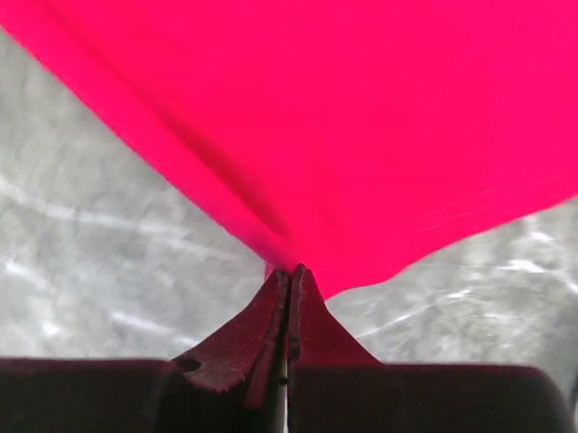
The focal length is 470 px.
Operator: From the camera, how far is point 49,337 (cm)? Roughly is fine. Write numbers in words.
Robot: twenty centimetres
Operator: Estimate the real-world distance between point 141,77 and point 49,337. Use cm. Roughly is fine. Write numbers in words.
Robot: twelve centimetres
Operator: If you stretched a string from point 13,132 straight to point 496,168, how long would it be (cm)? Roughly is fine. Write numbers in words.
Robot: eighteen centimetres
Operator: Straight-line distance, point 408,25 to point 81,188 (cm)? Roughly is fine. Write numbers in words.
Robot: thirteen centimetres
